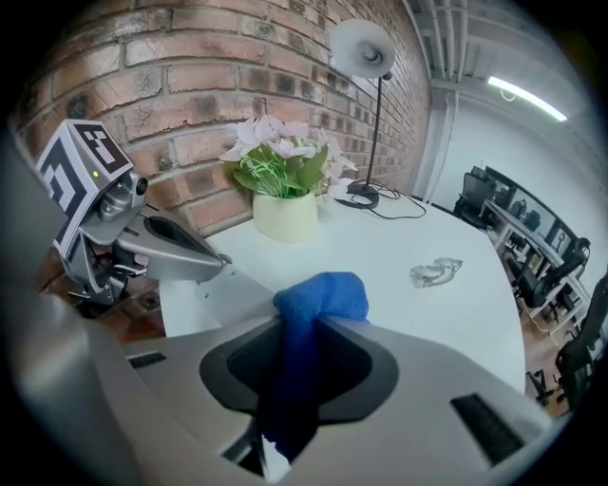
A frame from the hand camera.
**Question:** Is the gap between the camera and pixel (389, 238) smaller than 65 centimetres? Reply YES or NO.
**Answer:** YES

**Question:** Is the gap between the camera and pixel (266, 177) smaller than 10 centimetres? Reply YES or NO.
**Answer:** NO

**Question:** Is the gap between the camera and pixel (380, 189) smaller than 74 centimetres? Reply YES or NO.
**Answer:** YES

**Question:** Is the gap between the camera and pixel (394, 253) smaller than 10 centimetres? Reply YES or NO.
**Answer:** NO

**Question:** Is the gap between the camera and pixel (229, 135) smaller than 50 centimetres? Reply YES or NO.
**Answer:** YES

**Question:** Is the gap between the camera and pixel (264, 226) smaller than 40 centimetres? Reply YES or NO.
**Answer:** YES

**Question:** need distance pixel (333, 196) to pixel (380, 189)
Tell me briefly.
**Answer:** The distance from pixel (333, 196) to pixel (380, 189) is 45.9 centimetres.

**Question:** How far away does pixel (333, 196) sit from the point where this was shot? Tell me briefly.
**Answer:** The distance between the lens and pixel (333, 196) is 22.3 centimetres.

